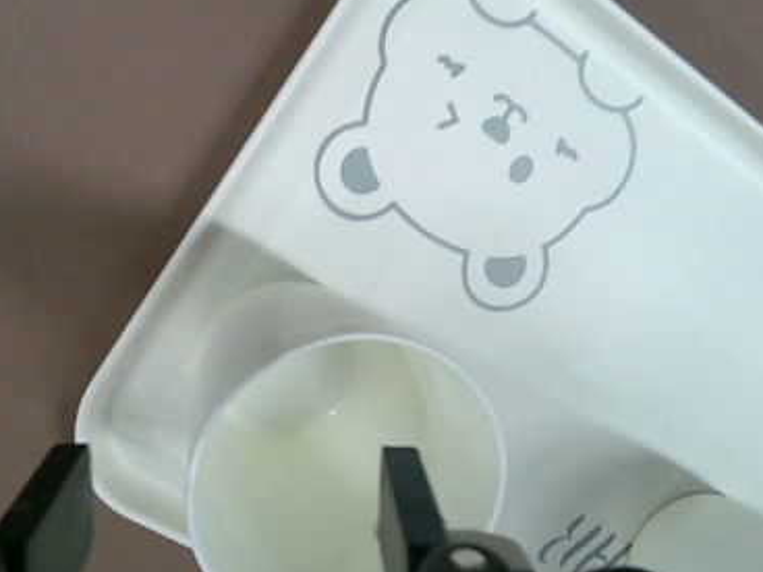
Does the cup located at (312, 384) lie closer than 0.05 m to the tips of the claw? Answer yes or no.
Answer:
no
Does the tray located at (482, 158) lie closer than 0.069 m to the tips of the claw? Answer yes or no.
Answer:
no
